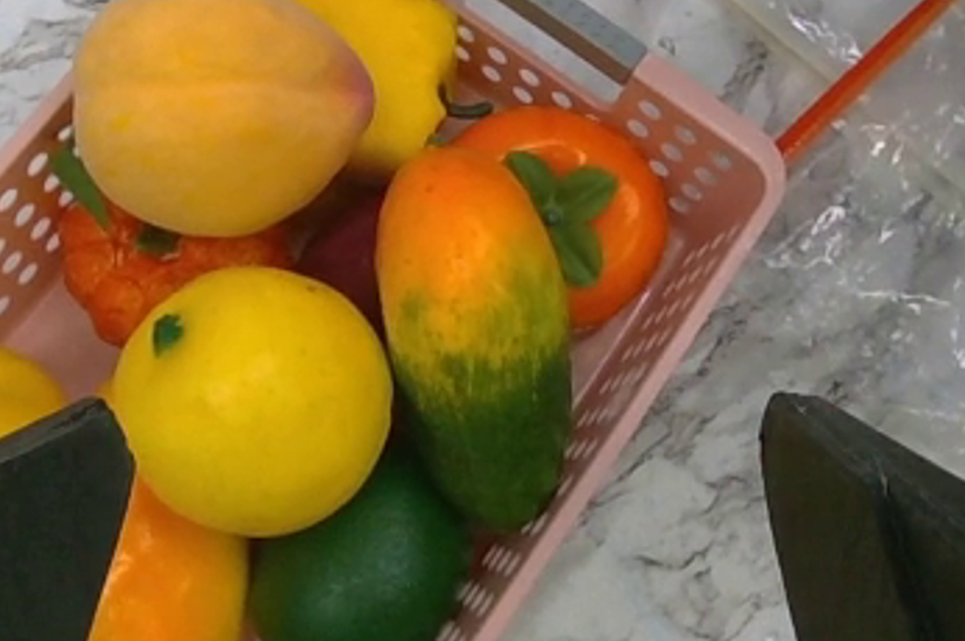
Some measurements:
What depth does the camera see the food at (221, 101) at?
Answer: It's 0.301 metres away.
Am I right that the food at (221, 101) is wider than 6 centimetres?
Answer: Yes
